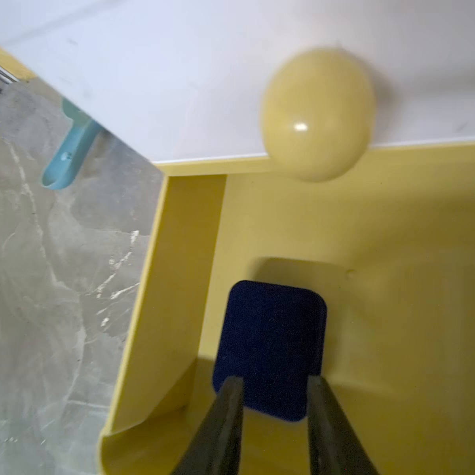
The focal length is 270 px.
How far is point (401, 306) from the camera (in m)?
0.14
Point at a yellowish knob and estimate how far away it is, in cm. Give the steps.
Location: (318, 101)
Opposite edges: (261, 114), (375, 114)
Apparent size = 375 - 261 = 114 px
True size ≈ 2.6 cm
Depth = focal length * true size / apparent size = 270 * 2.6 / 114 = 6.2 cm
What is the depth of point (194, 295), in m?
0.17
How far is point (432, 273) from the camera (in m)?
0.14
